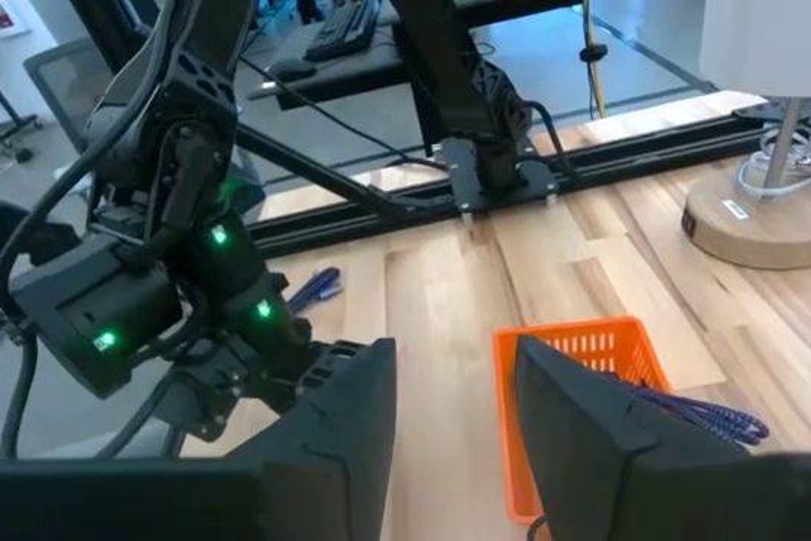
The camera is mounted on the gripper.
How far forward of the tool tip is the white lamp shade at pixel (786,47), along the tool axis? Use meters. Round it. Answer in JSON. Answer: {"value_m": 0.28}
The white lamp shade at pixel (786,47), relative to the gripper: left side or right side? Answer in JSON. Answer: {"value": "right"}
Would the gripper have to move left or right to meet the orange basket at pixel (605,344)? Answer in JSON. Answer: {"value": "right"}
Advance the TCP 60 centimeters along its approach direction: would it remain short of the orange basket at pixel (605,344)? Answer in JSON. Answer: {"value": false}
